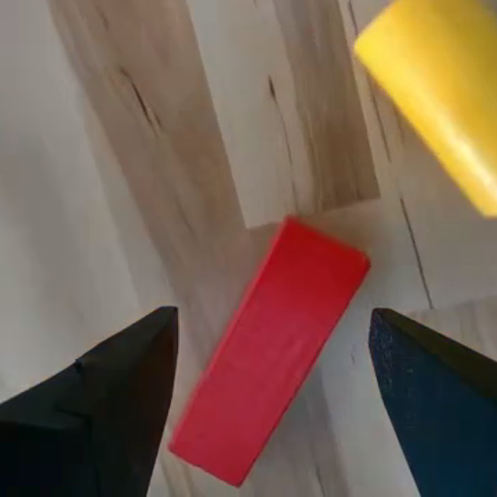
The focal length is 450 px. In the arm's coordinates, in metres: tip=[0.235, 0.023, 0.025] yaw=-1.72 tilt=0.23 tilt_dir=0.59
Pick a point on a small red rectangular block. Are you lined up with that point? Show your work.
Small red rectangular block: at (308, 280)
Where the gripper would land: (290, 295)
Error right in the picture ≈ 0.006 m
Error up in the picture ≈ 0.005 m
Picture right, in the arm's axes = (cos(yaw), sin(yaw)) = (cos(-1.72), sin(-1.72)) = (-0.149, -0.989)
Picture up, in the arm's axes = (-sin(yaw), cos(yaw)) = (0.989, -0.149)
Move = error right × picture right + error up × picture up = 0.006 × (-0.149, -0.989) + 0.005 × (0.989, -0.149) = (0.004, -0.007) m
New position = tip + move = (0.235, 0.023) + (0.004, -0.007) = (0.239, 0.016) m
Length of the move = √(0.004² + (-0.007)²) = 0.008 m
Lined up (within 0.02 m)? 0.008 < 0.02, so yes
